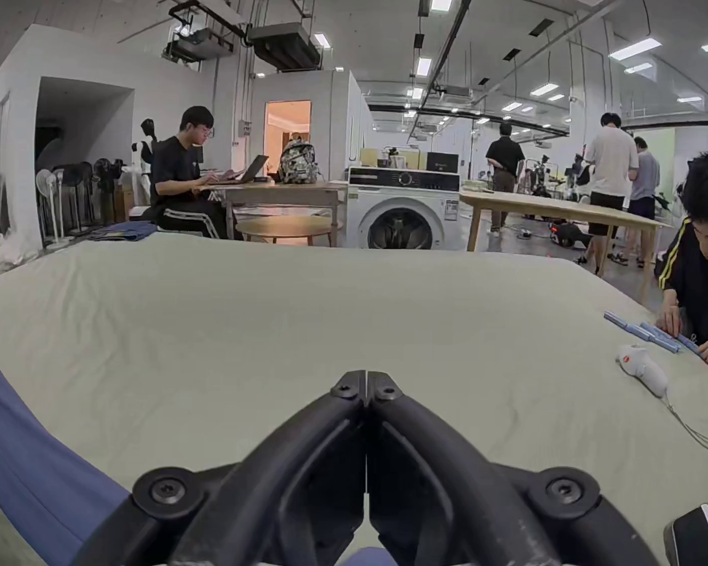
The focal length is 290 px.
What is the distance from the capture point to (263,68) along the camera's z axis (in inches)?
209.29

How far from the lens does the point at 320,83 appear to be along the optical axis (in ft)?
17.341

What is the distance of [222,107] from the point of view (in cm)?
497.2

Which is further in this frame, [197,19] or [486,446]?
[197,19]

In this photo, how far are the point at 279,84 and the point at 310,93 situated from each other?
82.4cm

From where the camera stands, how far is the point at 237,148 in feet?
18.107

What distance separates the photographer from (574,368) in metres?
0.376

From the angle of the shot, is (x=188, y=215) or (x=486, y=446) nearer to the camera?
(x=486, y=446)

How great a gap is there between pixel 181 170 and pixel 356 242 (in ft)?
4.057

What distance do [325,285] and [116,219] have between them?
4.868 meters

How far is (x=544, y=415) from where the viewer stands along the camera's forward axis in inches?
11.96

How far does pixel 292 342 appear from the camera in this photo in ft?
1.553

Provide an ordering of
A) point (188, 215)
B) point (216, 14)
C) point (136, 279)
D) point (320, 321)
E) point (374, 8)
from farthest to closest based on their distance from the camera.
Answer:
point (374, 8) > point (216, 14) > point (188, 215) > point (136, 279) > point (320, 321)

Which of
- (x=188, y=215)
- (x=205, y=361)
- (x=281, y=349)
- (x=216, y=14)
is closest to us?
(x=205, y=361)

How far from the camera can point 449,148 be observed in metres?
7.120

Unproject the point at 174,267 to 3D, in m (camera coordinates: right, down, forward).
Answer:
(-0.521, -0.032, 0.732)

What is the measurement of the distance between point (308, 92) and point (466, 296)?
21.326 ft

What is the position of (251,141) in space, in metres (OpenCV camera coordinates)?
(-2.468, -3.271, 5.923)

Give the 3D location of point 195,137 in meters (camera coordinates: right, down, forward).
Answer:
(-1.051, -0.913, 1.527)

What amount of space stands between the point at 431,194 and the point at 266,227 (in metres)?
1.101

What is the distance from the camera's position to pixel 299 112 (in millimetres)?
5799

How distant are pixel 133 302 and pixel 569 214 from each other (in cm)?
194.0

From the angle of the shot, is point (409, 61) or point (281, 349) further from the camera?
point (409, 61)
